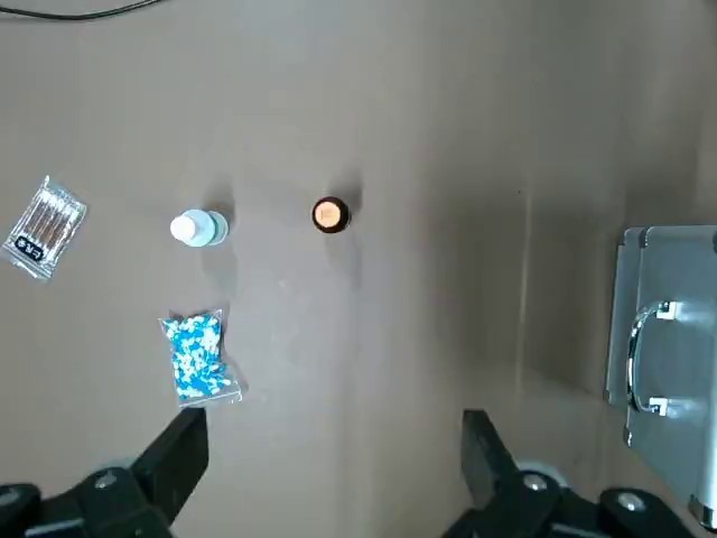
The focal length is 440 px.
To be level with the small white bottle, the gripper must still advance 368 millimeters.
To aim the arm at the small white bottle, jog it 192 millimeters left and 59 millimeters up.
